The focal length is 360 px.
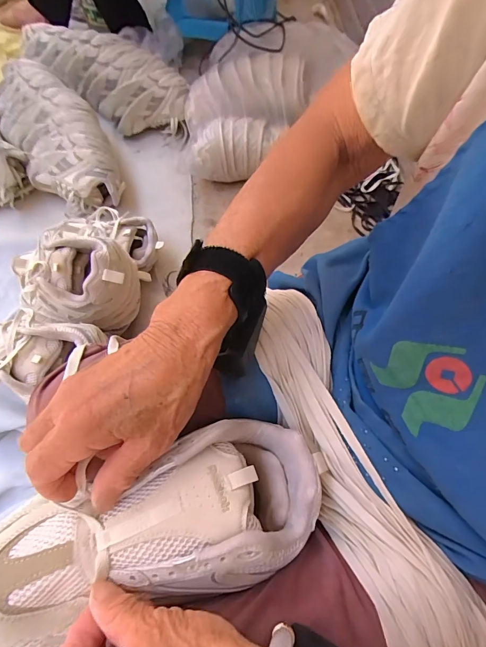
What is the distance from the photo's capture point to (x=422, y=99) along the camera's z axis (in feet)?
0.70

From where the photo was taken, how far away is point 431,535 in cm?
25.8

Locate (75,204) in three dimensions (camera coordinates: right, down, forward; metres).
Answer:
(-0.414, -0.286, 0.895)

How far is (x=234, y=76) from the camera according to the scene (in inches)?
36.81

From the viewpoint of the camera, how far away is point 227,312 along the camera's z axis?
0.729ft

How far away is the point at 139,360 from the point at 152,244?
60.6cm

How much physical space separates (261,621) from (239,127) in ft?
3.10

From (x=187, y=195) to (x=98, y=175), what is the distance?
8.97 inches

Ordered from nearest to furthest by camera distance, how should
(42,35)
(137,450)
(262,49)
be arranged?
1. (137,450)
2. (262,49)
3. (42,35)

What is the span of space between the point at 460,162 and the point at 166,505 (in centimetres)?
26.0

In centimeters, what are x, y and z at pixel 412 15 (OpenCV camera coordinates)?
(8.9, -16.1, 20.3)

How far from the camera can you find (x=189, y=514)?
0.21 m

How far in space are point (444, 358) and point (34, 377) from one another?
0.45 metres

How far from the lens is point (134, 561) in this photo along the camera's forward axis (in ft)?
0.67

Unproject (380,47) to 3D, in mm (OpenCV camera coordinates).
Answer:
(79, -157, 220)

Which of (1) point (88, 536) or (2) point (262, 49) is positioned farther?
(2) point (262, 49)

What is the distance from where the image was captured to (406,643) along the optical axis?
224 millimetres

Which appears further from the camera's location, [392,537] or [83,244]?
[83,244]

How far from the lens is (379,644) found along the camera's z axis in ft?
0.72

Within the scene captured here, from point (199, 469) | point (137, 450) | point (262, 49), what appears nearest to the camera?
point (137, 450)

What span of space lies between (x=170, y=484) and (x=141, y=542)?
0.118 feet

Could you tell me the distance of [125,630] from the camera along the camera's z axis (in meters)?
0.17
